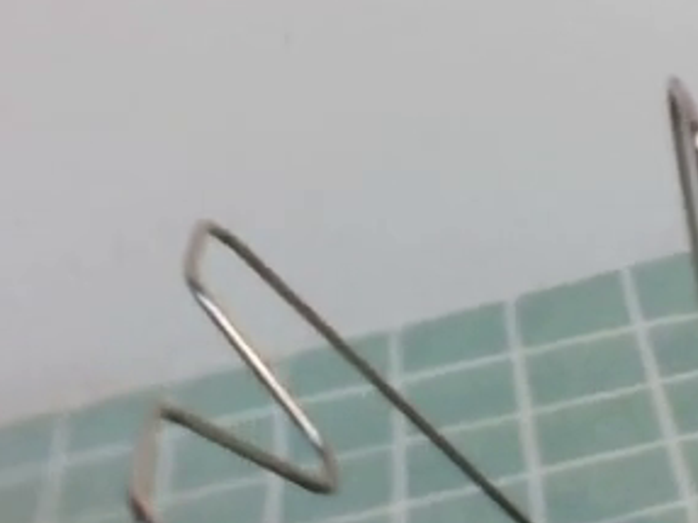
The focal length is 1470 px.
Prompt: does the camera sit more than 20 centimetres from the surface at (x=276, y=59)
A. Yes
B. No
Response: A. Yes

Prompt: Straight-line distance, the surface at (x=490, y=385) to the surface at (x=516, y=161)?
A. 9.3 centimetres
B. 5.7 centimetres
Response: A. 9.3 centimetres

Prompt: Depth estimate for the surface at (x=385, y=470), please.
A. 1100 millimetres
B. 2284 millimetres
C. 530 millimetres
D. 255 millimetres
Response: C. 530 millimetres

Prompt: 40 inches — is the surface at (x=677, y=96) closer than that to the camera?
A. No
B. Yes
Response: B. Yes

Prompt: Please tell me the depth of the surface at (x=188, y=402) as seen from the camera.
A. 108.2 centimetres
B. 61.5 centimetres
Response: B. 61.5 centimetres

